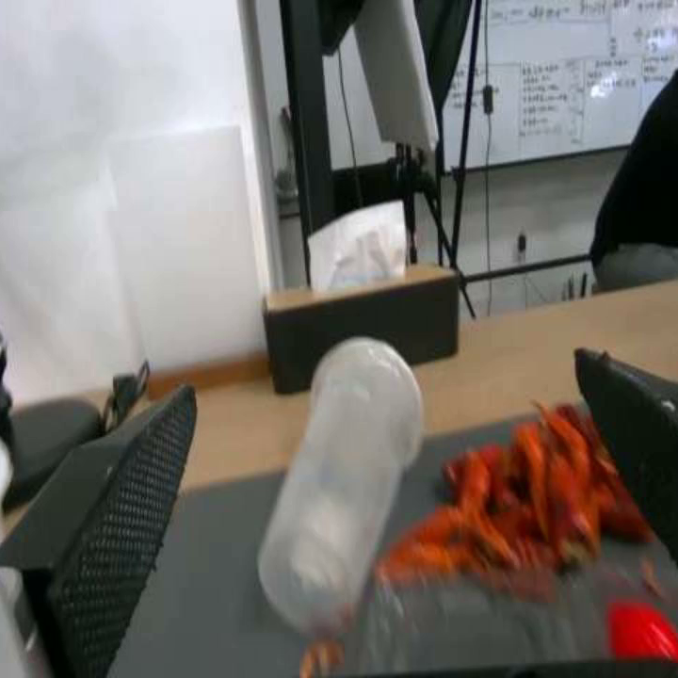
Q1. Grasp planning: width of the translucent plastic cup seen at column 346, row 480, in meters? Leave out the unit.
A1. 0.075

Q2. In this picture, how far from the camera is the translucent plastic cup seen at column 346, row 480, in meters? Leave out the unit.
A2. 0.283

